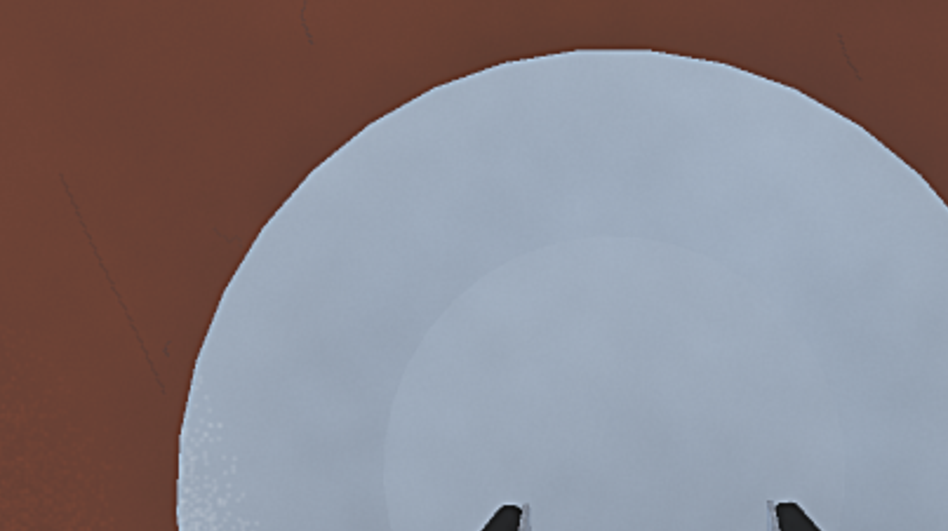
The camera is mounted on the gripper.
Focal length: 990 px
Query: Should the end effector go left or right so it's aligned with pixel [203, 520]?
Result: Easy: left.
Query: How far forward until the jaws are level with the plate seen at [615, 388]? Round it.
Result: That'd be 0.03 m.
